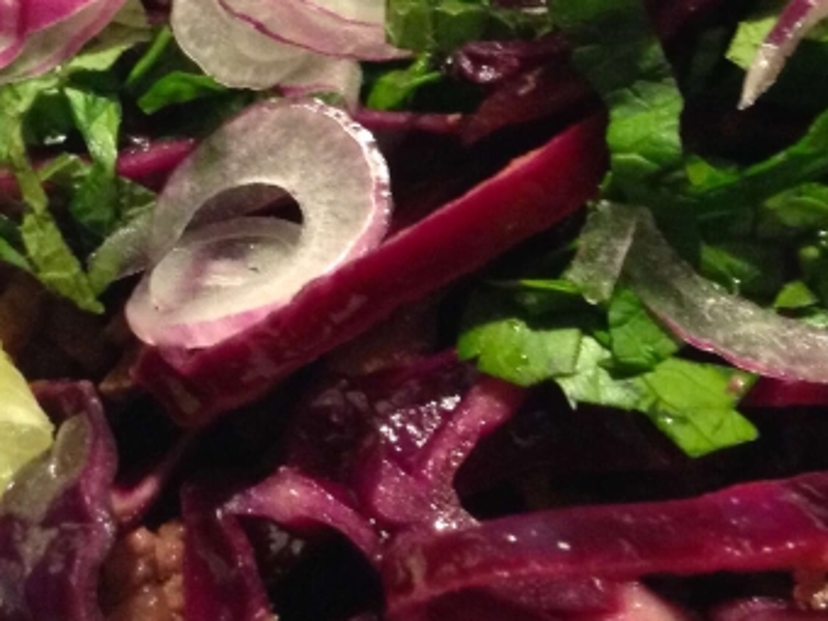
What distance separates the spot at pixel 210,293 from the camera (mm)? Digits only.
244
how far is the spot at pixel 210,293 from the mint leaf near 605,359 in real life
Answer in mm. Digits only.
44
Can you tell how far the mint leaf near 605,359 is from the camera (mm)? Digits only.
237
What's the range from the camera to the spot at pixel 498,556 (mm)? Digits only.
228
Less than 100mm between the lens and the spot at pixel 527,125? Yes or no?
no
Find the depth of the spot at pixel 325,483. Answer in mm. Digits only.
242
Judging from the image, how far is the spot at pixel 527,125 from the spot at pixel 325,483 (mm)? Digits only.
45
